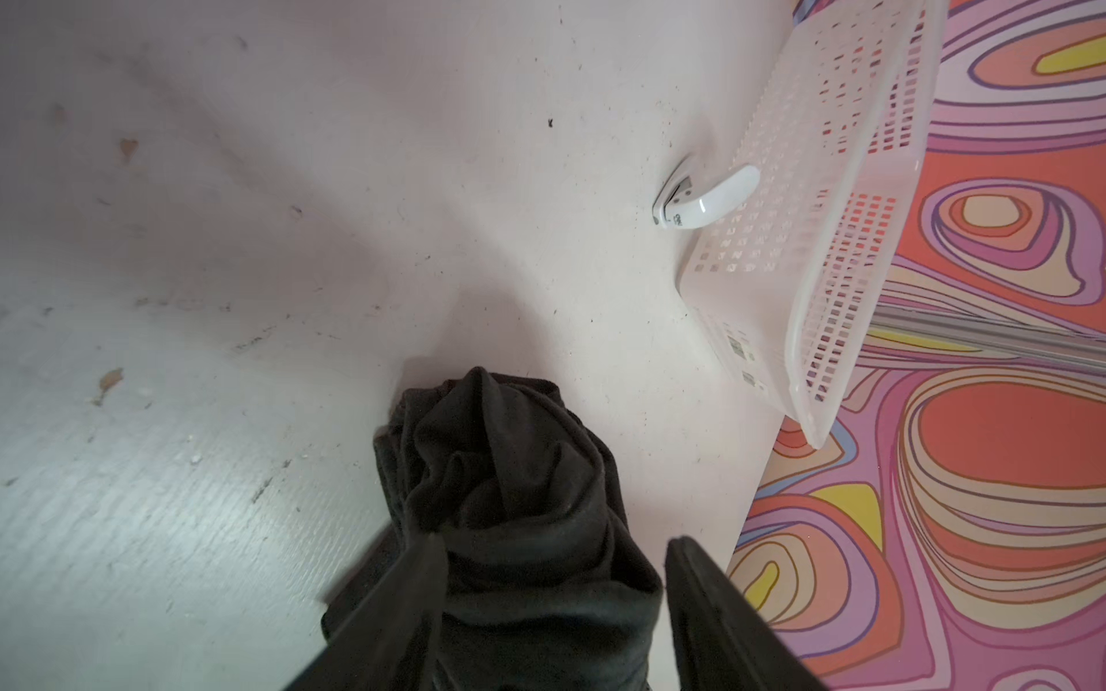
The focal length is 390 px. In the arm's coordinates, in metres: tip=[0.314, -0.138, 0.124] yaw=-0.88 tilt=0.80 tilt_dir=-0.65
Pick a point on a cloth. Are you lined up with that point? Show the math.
Cloth: at (497, 473)
Where the gripper would land if it went straight down: (378, 408)
Gap right in the picture ≈ 0.014 m
Gap up in the picture ≈ -0.006 m
Picture right, in the arm's axes = (cos(yaw), sin(yaw)) = (cos(-0.88), sin(-0.88)) = (0.637, -0.771)
Picture up, in the arm's axes = (-sin(yaw), cos(yaw)) = (0.771, 0.637)
Move = gap right × picture right + gap up × picture up = 0.014 × (0.637, -0.771) + (-0.006) × (0.771, 0.637) = (0.004, -0.015) m
Target = tip + move = (0.314, -0.138) + (0.004, -0.015) = (0.318, -0.153) m
Length of the move = √(0.004² + (-0.015)²) = 0.016 m
Lined up (within 0.02 m)? 0.016 < 0.02, so yes
